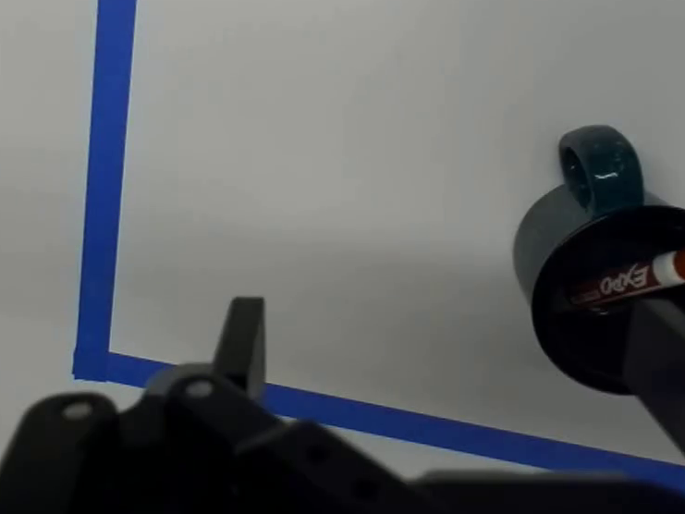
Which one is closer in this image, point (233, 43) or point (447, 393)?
point (233, 43)

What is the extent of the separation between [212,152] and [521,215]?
0.653 feet

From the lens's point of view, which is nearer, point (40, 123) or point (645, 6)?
point (645, 6)

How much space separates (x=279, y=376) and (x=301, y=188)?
0.14m

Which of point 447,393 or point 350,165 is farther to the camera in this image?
point 447,393

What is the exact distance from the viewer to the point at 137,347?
18.85 inches

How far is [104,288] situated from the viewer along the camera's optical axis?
46.6 cm

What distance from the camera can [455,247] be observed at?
1.433 feet

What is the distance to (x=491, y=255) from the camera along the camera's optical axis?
0.44 m

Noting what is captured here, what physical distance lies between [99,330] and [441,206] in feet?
0.83

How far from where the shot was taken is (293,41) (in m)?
0.40

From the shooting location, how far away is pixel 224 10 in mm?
401

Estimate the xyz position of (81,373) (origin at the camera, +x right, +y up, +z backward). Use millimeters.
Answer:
(-191, -85, -490)

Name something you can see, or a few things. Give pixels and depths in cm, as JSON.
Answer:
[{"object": "marker", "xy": [648, 275], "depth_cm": 35.4}, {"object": "cup", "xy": [542, 241], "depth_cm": 36.5}]

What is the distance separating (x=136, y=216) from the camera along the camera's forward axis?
44.7 cm

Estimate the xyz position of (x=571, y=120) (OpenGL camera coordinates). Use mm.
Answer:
(135, 81, -406)

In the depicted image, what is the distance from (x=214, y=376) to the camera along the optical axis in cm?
12.0

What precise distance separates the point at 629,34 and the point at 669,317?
0.29 metres
